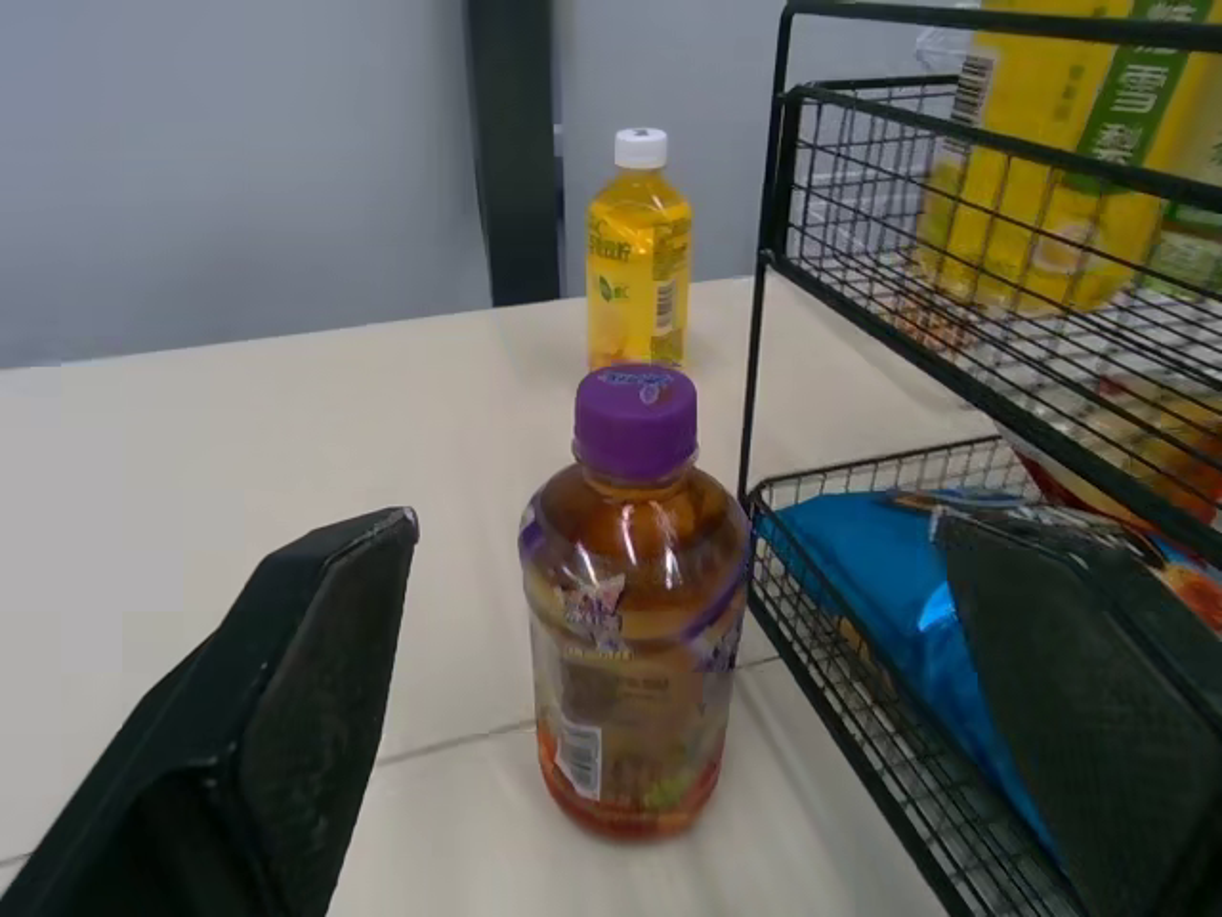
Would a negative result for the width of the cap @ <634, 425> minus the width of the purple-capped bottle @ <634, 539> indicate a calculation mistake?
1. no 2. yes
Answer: 1
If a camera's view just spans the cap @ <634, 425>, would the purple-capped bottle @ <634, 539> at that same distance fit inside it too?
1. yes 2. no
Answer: 2
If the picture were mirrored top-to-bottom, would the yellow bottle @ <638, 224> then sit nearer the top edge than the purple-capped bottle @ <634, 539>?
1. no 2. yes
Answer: 1
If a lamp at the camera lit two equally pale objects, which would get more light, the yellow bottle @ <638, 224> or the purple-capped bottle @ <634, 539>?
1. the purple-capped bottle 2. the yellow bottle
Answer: 1
